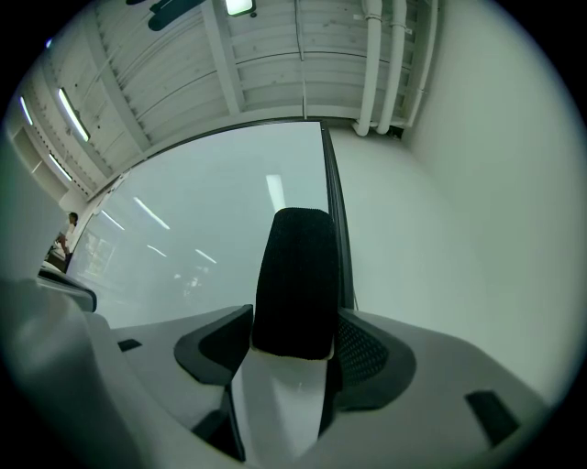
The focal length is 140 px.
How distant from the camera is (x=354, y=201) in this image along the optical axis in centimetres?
61.6

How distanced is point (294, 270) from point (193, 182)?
0.272 meters

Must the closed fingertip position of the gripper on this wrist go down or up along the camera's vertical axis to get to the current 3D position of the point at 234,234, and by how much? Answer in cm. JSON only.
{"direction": "up", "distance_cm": 5.5}

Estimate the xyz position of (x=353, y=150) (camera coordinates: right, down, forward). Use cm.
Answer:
(44.2, -63.5, 87.6)

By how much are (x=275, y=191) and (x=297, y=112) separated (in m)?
1.355

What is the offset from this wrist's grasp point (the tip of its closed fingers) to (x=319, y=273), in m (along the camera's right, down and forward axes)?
(0.026, -0.026, -0.008)

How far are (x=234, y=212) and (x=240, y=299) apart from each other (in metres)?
0.111

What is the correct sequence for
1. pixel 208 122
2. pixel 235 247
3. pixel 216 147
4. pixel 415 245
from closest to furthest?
pixel 235 247
pixel 216 147
pixel 415 245
pixel 208 122

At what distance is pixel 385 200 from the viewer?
2.005 ft

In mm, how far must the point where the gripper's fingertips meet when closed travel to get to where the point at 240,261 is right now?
63

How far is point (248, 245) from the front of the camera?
0.477 ft

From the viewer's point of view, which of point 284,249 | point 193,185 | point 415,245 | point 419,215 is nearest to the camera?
point 284,249

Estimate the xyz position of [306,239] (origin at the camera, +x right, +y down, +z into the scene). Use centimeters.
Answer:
(1.1, 0.2, 11.1)

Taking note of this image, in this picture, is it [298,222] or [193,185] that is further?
[193,185]

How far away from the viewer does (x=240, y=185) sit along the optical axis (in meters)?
0.202

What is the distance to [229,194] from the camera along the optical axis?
194 mm

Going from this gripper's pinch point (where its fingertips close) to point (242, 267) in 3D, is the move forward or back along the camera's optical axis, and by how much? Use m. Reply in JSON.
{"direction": "forward", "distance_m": 0.027}

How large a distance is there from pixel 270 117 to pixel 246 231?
4.730 ft

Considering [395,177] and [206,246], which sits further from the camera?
[395,177]

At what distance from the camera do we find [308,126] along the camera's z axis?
31.9cm

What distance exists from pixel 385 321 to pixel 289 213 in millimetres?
107

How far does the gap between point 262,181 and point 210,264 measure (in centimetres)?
13.8

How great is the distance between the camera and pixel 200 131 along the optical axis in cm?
113.0

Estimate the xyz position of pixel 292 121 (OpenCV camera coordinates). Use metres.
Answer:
(-0.004, -0.360, 0.357)

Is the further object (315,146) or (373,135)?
(373,135)

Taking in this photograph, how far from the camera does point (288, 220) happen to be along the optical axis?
0.120 metres

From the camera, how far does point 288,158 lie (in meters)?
0.232
